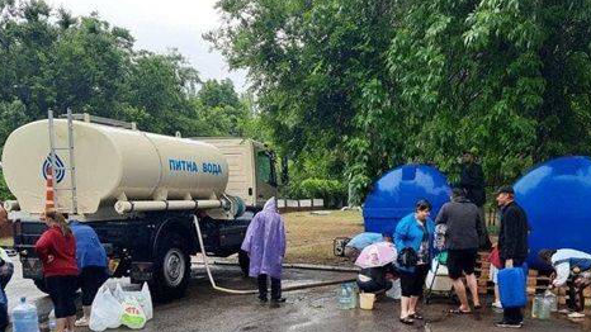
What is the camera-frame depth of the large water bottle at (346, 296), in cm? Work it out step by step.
Edges: (347, 283), (347, 309)
Actual size across the line of sight ≈ 39.8 cm
Size in the image = 309 − 283 = 26 px
Focal length ≈ 620 px
Depth = focal length × actual size ÷ size in the image = 620 × 39.8 ÷ 26 = 949.1 cm
